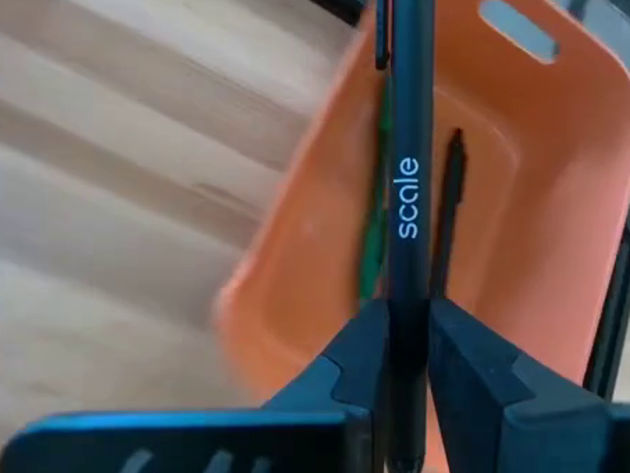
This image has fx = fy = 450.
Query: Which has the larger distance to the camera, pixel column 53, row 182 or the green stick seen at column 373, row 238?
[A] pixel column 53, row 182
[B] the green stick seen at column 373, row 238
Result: B
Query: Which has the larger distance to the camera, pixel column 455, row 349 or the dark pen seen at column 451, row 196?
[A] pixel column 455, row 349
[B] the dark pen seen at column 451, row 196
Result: B
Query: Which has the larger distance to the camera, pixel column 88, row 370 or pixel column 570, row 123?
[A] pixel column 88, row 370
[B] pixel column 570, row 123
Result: B
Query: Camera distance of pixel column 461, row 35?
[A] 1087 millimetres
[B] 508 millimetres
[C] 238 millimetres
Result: C
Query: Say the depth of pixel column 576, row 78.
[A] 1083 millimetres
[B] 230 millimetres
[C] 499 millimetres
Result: B
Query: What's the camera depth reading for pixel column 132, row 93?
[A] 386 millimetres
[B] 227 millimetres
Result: B
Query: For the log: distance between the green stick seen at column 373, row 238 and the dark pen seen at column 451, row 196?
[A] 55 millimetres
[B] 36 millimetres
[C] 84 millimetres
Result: A
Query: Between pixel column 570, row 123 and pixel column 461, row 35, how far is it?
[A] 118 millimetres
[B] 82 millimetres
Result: B
